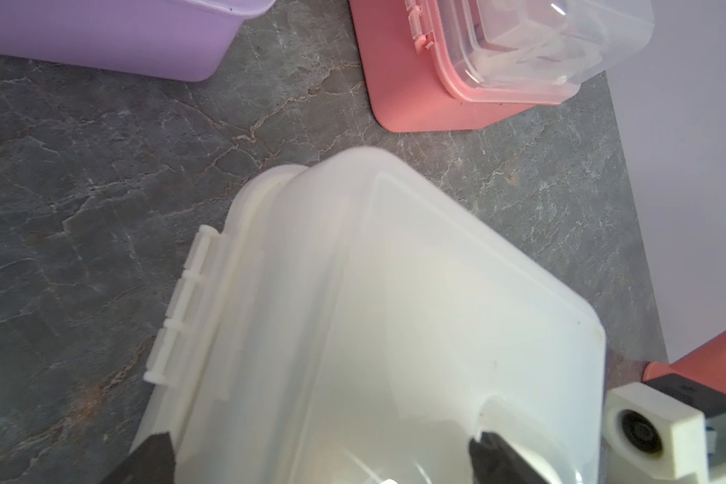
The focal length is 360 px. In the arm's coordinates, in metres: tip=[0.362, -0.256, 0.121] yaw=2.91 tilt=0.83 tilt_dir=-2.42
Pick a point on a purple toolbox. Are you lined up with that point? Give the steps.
Purple toolbox: pixel (142, 7)
Going straight down, the gripper lands at: (315, 455)
Offset right in the image ≈ -0.047 m
Offset up in the image ≈ 0.142 m
Image right, in the arm's axes = (cos(yaw), sin(yaw)) = (cos(2.91), sin(2.91)) = (-0.973, 0.230)
Image up, in the arm's axes = (-sin(yaw), cos(yaw)) = (-0.230, -0.973)
Move = offset right · image right + offset up · image up = -0.047 · (-0.973, 0.230) + 0.142 · (-0.230, -0.973) = (0.013, -0.149) m
Target = tip + move = (0.362, -0.256) + (0.013, -0.149) = (0.375, -0.405) m
Length of the move = √(0.013² + (-0.149)²) = 0.150 m
Lined up (within 0.02 m)? 0.150 ≥ 0.02, so no
